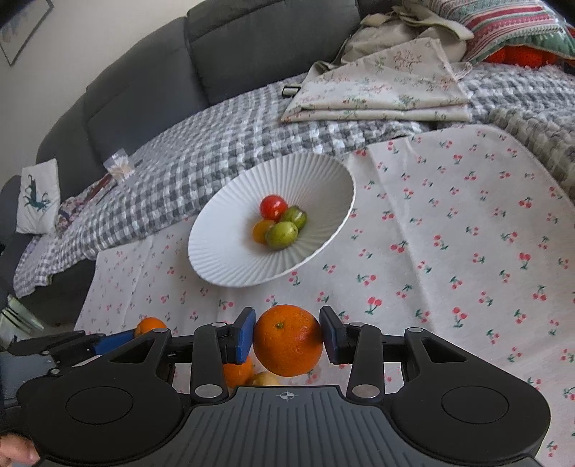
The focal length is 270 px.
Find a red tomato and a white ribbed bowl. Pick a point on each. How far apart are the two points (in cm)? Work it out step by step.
Red tomato: pixel (272, 206), depth ≈ 31.4 cm
White ribbed bowl: pixel (224, 255), depth ≈ 31.0 cm
Difference across the image ≈ 8.0 cm
Depth difference = 31.4 − 31.0 = 0.4 cm
Distance = √(difference across the image² + depth difference²) = √(8.0² + 0.4²) = 8.0 cm
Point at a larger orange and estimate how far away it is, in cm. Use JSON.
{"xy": [288, 346], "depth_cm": 11.6}
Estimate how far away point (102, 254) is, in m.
0.49
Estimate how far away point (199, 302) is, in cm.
30.5
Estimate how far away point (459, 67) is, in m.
0.33
